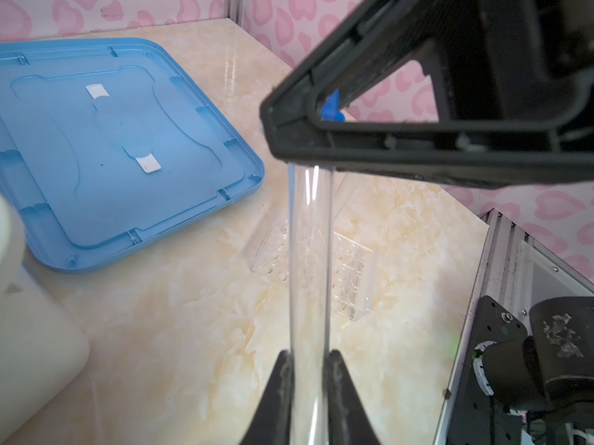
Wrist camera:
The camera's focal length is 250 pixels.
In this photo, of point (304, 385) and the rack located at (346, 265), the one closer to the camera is point (304, 385).
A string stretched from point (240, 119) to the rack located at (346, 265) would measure 27.6 cm.
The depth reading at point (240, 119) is 41.1 cm.
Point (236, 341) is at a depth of 24.4 cm.
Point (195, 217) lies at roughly 29.2 cm from the camera.
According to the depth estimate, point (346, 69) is 6.2 cm from the camera.
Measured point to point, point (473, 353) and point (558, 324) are 10.9 cm apart.
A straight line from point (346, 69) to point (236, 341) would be 24.2 cm long.
